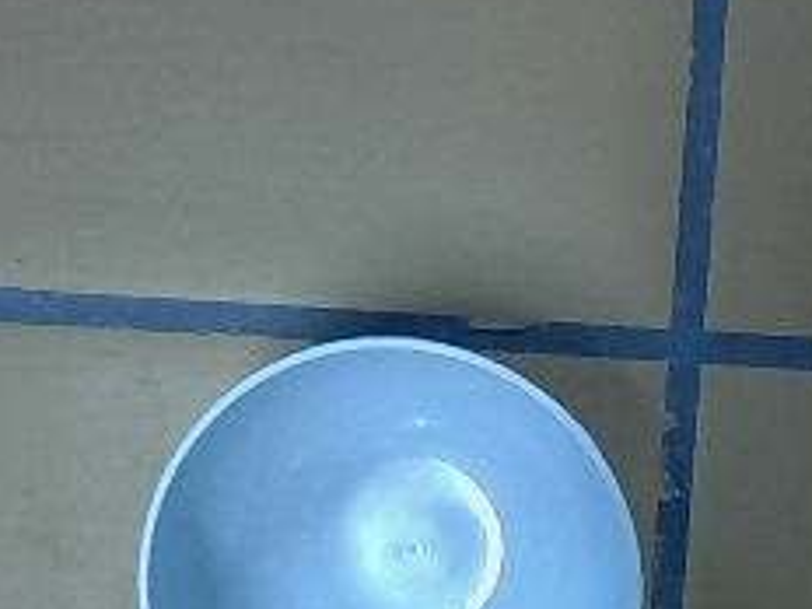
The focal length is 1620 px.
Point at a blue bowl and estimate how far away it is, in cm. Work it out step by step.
Location: (390, 572)
Opposite edges: (141, 586), (638, 586)
Size in pixels = 638 - 141 = 497 px
Real size ≈ 13.5 cm
Depth = focal length * real size / size in pixels = 1620 * 13.5 / 497 = 44.0 cm
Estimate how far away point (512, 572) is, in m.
0.483
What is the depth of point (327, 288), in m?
0.485
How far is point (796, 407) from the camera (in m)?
0.487
